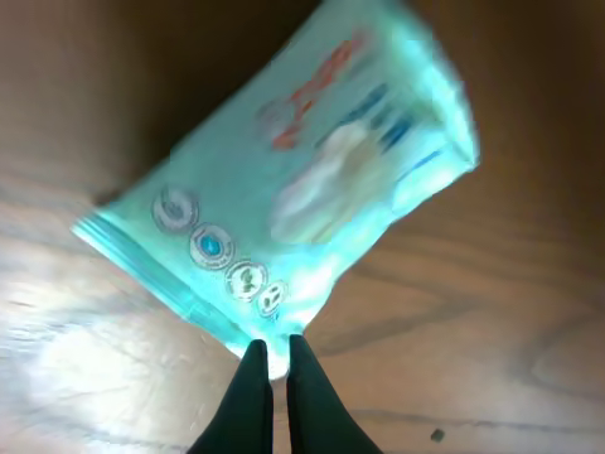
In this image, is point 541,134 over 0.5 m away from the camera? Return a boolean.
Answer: false
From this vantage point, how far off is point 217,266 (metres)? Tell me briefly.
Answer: The z-distance from the camera to point 217,266 is 0.131 m.
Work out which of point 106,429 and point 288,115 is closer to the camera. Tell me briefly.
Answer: Of point 106,429 and point 288,115, the lower depth value goes to point 288,115.
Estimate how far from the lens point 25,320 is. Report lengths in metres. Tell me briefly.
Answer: The z-distance from the camera to point 25,320 is 0.132 m.
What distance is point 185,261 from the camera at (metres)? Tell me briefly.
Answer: Point 185,261 sits 0.129 m from the camera.
